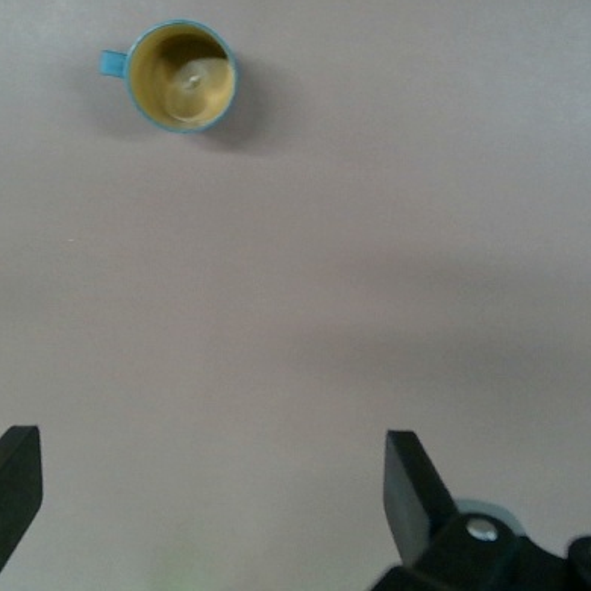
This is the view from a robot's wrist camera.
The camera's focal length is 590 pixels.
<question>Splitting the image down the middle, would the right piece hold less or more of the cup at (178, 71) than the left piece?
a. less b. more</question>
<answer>a.</answer>
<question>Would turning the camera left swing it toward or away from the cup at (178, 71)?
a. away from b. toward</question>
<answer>b.</answer>
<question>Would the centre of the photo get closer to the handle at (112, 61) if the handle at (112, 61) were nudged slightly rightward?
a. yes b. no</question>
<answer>a.</answer>
